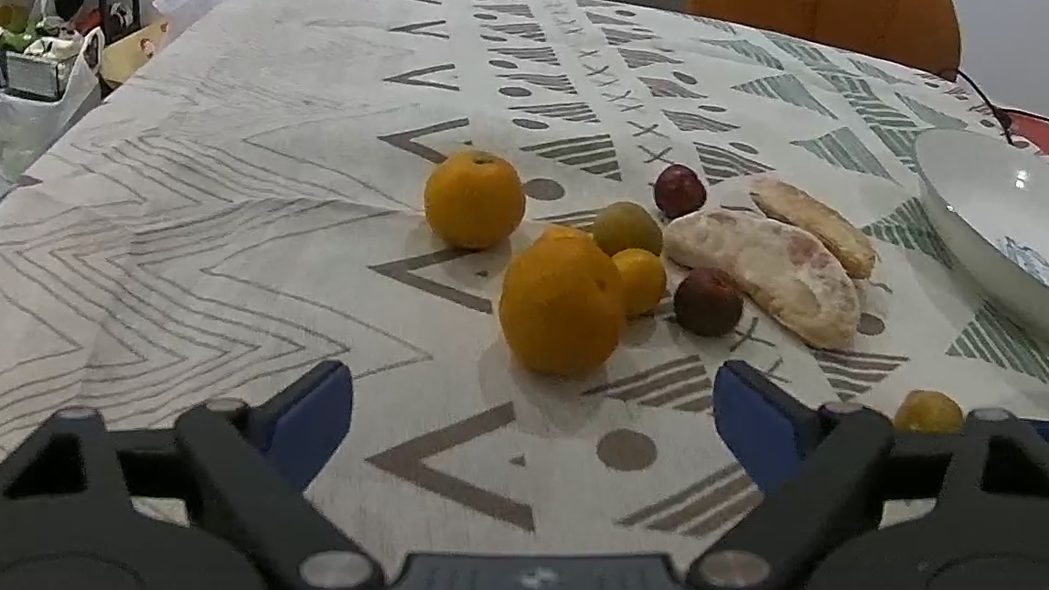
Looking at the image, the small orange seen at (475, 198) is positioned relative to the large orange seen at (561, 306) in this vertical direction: up.
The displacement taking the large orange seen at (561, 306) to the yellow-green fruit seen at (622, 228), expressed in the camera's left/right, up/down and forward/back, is 25 mm right, 21 mm up and 60 mm forward.
